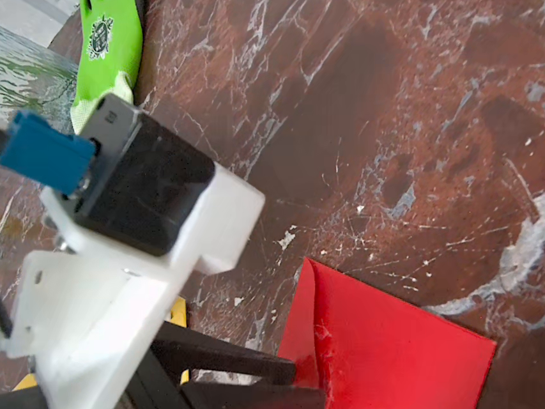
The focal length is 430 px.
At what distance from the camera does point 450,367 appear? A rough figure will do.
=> 16 centimeters
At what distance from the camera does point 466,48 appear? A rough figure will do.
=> 20 centimeters
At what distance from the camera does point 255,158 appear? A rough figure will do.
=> 29 centimeters
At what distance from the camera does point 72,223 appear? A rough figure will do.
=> 12 centimeters
